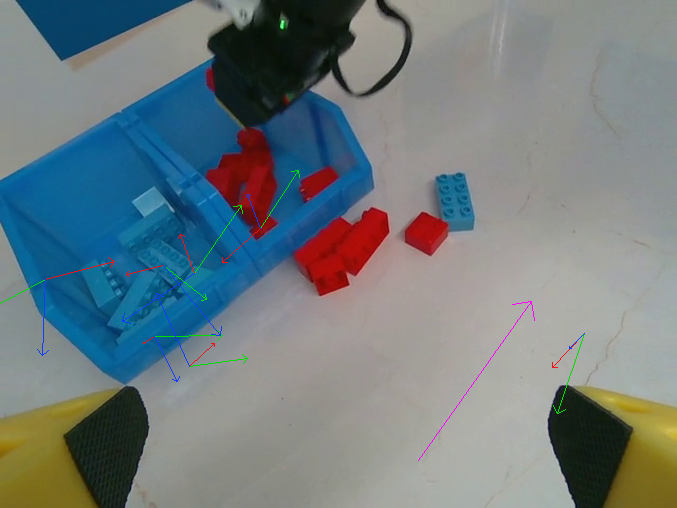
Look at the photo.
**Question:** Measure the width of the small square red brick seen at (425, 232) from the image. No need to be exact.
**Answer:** ~36 mm

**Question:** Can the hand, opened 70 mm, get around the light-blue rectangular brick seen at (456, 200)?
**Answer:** yes

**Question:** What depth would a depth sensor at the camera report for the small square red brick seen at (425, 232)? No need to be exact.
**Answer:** ~403 mm

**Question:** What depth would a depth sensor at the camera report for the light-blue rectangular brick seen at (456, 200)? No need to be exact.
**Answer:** ~422 mm

